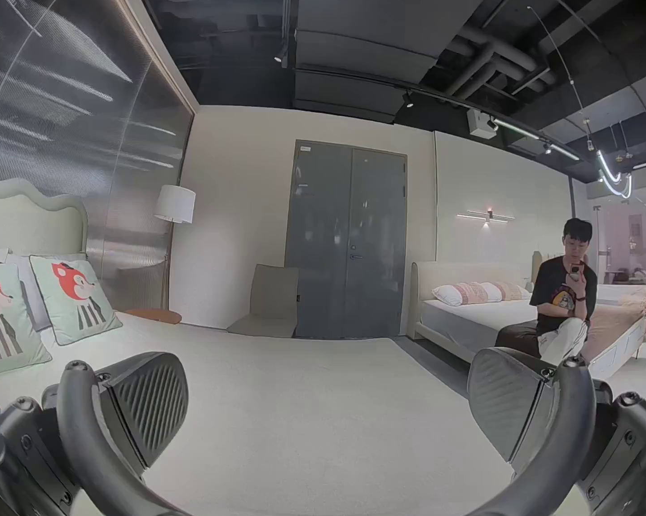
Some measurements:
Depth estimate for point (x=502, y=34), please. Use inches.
It's roughly 76.8 in from the lens.
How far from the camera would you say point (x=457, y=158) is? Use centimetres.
I'd say 308.4 cm.
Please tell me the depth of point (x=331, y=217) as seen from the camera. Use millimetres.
About 2911 mm from the camera.
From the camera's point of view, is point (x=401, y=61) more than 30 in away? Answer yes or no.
Yes
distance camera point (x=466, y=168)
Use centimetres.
Around 310.1 cm.
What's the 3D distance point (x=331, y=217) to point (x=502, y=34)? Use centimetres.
Around 361.5 cm.
